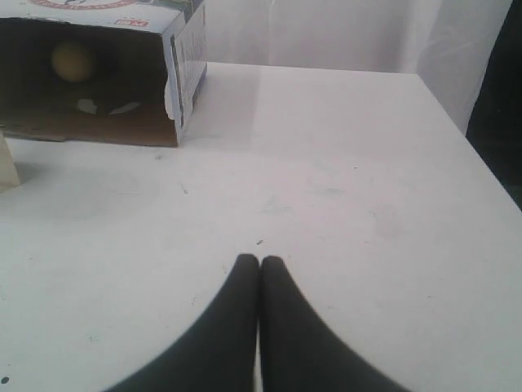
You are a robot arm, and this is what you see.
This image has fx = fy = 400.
**Question:** Which horizontal and vertical shift centers the end effector on the cardboard box at column 155, row 37?
**Answer:** Left: 97 mm and up: 64 mm

**Question:** What's the z-distance of the cardboard box at column 155, row 37 from the camera?
**Answer:** 392 mm

